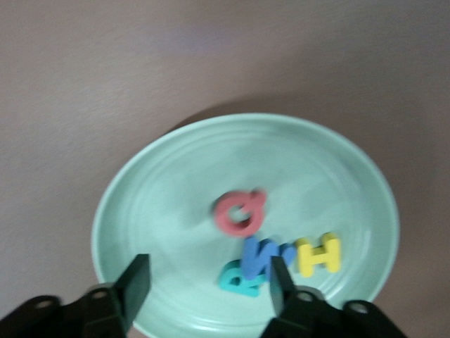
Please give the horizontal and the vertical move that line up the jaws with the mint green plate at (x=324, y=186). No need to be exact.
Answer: 0.08 m right / 0.05 m up
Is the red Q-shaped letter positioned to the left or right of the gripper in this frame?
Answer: right
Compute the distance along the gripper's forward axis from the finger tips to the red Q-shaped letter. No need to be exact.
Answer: 0.02 m
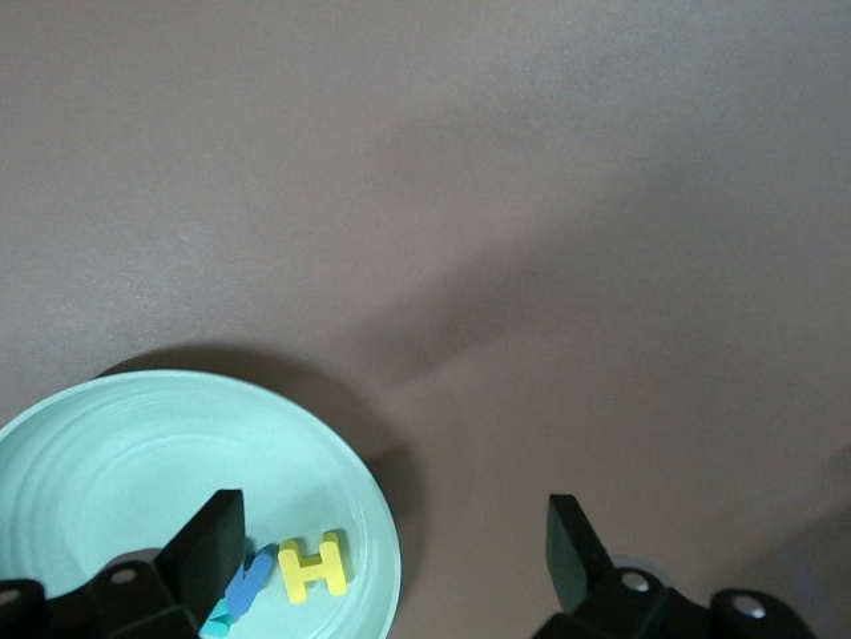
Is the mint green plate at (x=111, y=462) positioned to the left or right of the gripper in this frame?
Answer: left
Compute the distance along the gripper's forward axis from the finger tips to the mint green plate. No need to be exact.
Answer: 0.08 m
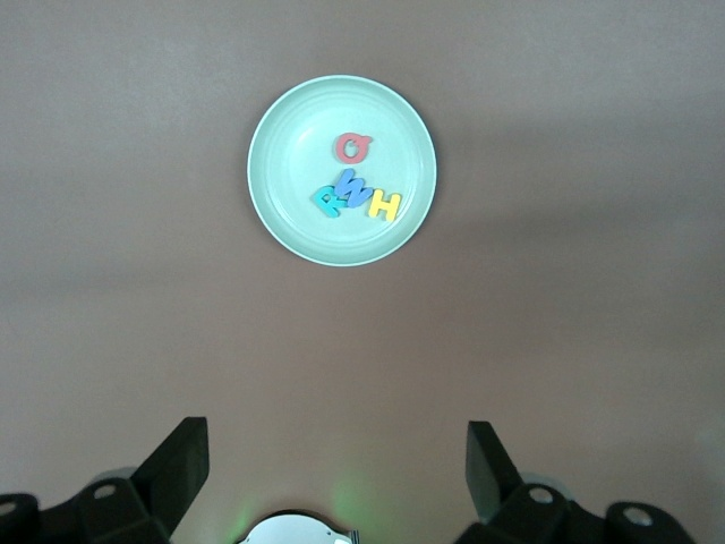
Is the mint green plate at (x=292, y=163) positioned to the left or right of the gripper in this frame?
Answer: left
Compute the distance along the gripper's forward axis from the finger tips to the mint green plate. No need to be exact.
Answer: 0.33 m
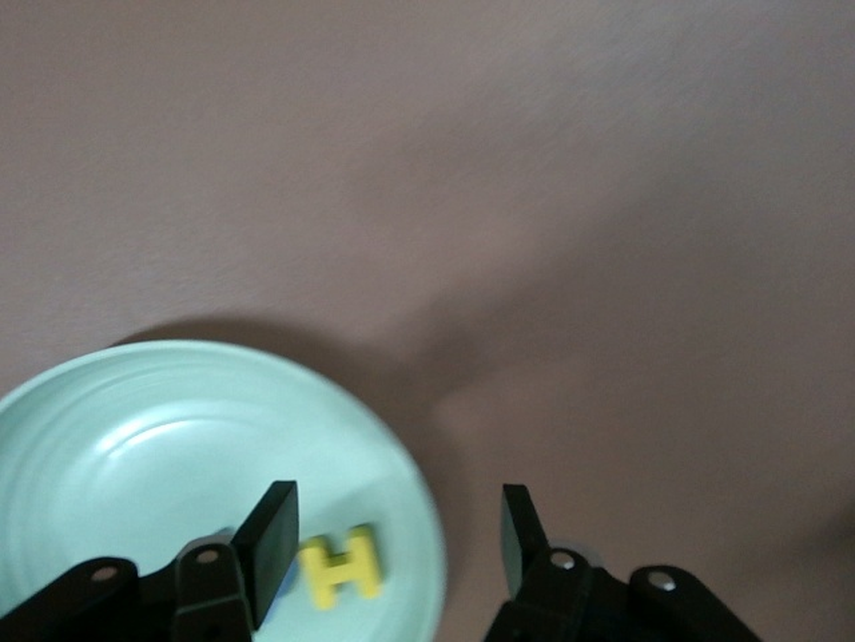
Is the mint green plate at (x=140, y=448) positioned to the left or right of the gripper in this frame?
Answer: left
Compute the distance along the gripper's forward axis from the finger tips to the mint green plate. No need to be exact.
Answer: 0.05 m
